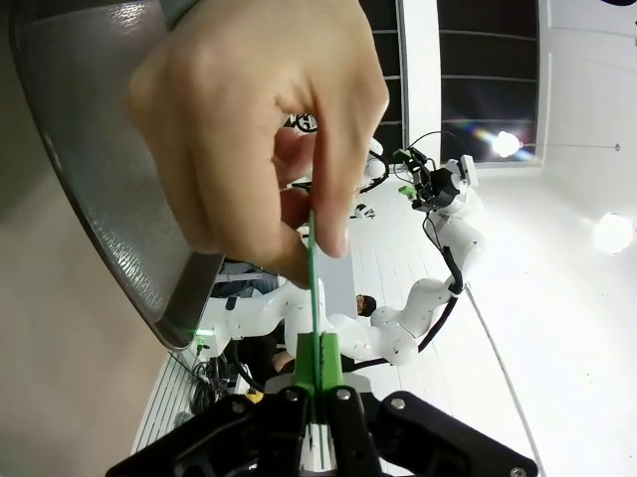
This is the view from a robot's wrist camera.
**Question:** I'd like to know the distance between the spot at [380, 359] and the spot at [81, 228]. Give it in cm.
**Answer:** About 91.6 cm, straight-line.

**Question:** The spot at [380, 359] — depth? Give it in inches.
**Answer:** Depth: 41.7 in.

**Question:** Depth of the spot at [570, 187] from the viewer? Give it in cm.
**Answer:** The depth is 451.2 cm.

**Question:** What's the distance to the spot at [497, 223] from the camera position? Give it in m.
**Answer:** Somewhere near 4.219 m.

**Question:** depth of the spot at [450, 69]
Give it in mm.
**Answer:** Somewhere near 4862 mm.

